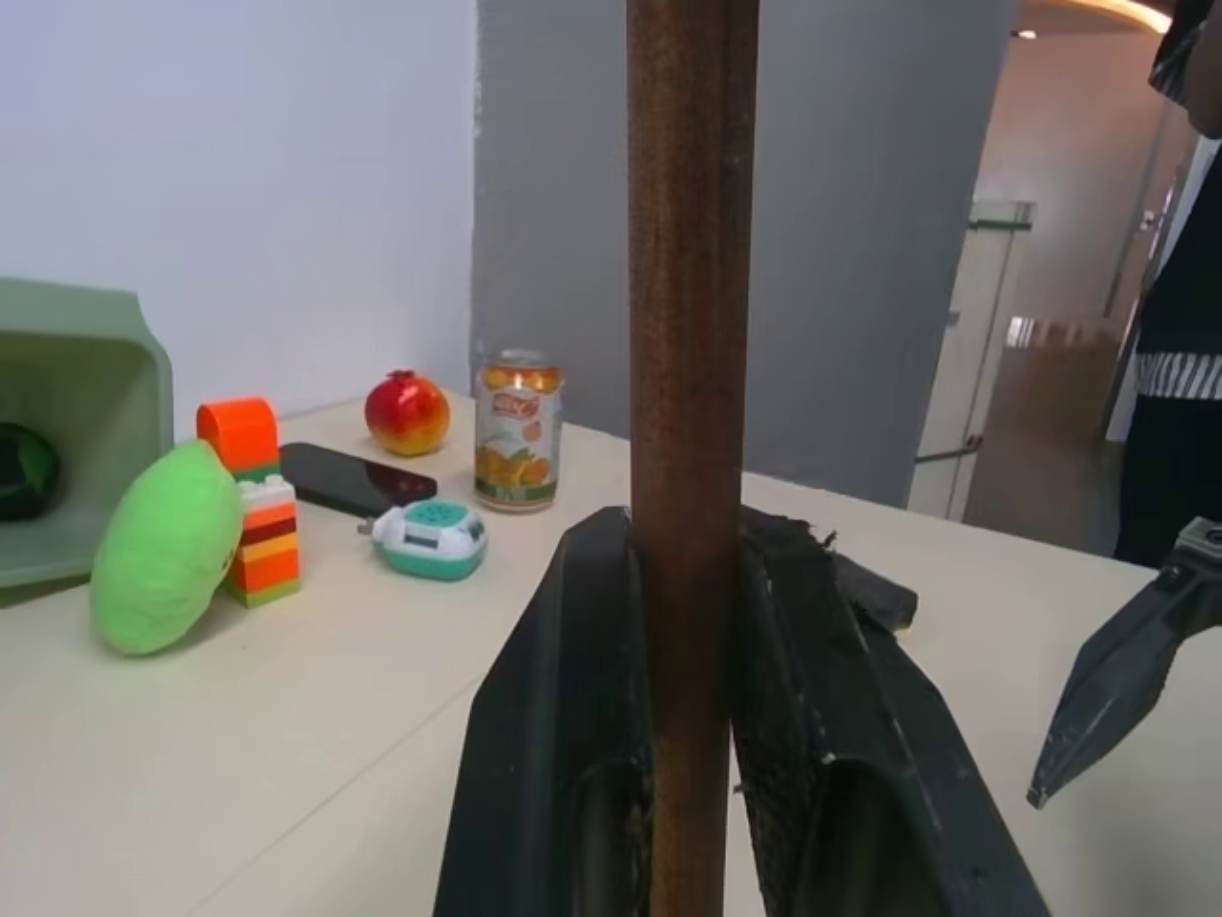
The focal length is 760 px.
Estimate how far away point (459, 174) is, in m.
0.814
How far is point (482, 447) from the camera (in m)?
0.542
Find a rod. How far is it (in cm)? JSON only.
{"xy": [694, 48], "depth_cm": 6.9}
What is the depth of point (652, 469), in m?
0.081
